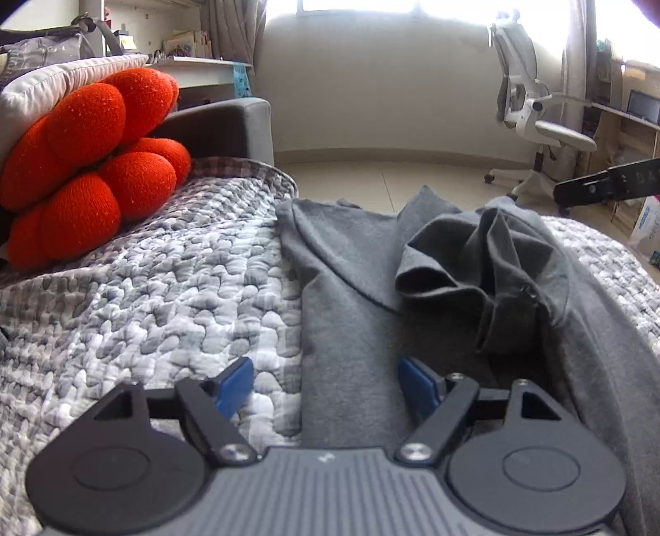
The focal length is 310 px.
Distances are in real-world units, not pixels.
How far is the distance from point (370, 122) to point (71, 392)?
2.066 metres

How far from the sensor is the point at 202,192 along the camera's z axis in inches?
17.39

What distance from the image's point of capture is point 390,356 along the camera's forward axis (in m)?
0.151

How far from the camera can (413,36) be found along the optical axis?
1.393 metres

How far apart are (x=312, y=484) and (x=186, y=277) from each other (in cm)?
21.2

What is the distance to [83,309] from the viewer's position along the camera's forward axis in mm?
220

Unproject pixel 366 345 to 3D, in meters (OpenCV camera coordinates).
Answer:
(0.021, 0.028, 0.157)

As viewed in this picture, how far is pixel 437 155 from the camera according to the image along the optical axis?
6.100 ft

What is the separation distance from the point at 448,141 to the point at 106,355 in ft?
7.143

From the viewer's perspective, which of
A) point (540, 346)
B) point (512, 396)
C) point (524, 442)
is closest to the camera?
point (524, 442)

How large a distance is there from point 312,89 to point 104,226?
1.830 m

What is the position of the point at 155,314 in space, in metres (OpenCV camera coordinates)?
(-0.121, 0.017, 0.196)

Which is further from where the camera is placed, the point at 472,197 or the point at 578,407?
the point at 472,197

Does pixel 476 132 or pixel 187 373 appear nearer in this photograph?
pixel 187 373

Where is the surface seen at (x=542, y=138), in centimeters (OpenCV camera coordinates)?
(104.6, -73.5, 107.6)

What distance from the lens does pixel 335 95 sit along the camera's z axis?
66.60 inches

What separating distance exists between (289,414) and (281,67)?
6.865 ft

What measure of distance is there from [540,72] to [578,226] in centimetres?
205.8

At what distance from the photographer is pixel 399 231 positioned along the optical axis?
237mm

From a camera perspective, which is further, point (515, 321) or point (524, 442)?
point (515, 321)

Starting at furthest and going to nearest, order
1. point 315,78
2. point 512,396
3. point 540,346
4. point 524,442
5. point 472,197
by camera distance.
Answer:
point 315,78 > point 472,197 > point 540,346 > point 512,396 > point 524,442

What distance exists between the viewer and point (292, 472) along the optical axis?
0.055 meters

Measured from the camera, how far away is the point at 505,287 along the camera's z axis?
5.40 inches
